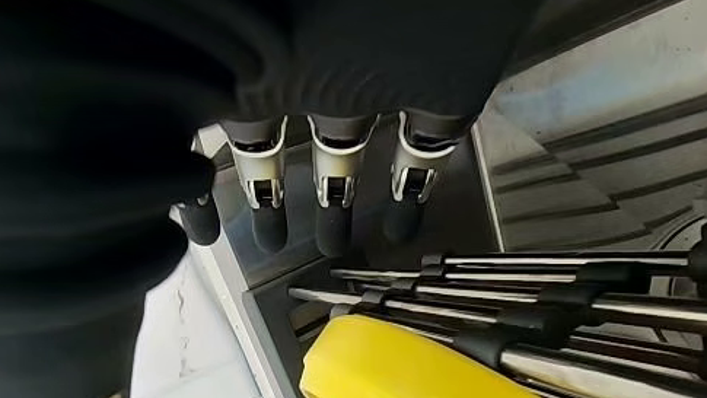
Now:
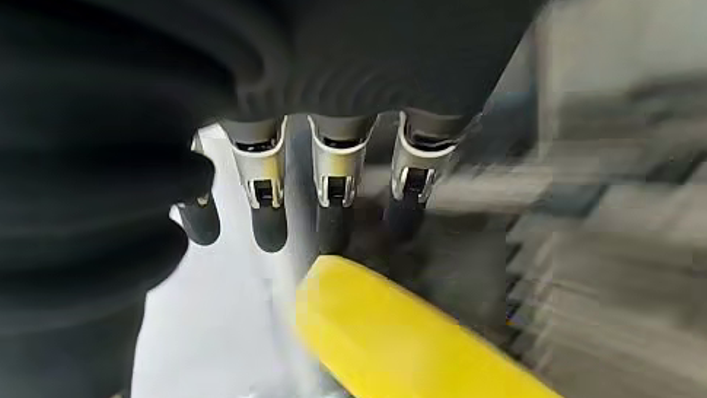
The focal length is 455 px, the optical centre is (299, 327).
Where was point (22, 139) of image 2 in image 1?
on the gripper
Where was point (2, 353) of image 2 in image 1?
on the gripper
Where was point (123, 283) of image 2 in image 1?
on the gripper
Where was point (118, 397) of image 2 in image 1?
on the gripper
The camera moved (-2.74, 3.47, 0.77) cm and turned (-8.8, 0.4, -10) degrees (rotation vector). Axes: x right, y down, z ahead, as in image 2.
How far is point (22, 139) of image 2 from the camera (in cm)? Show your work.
Match in image 1: it moves with the camera, so can't triangulate
Depth: about 4.2 cm
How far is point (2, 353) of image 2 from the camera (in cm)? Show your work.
Match in image 1: it moves with the camera, so can't triangulate
Depth: about 5.0 cm
